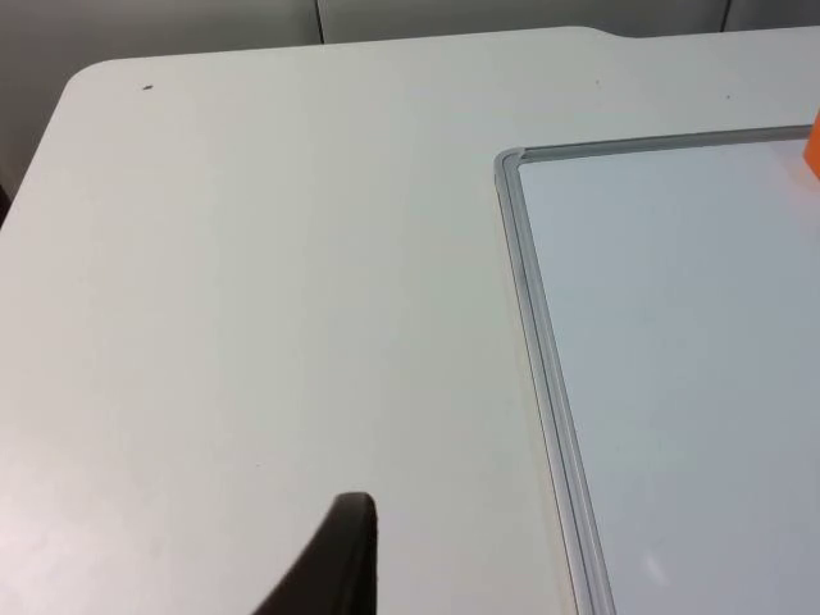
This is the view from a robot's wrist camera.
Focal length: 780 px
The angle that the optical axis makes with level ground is 47 deg.
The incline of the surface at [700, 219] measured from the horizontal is 0 deg.
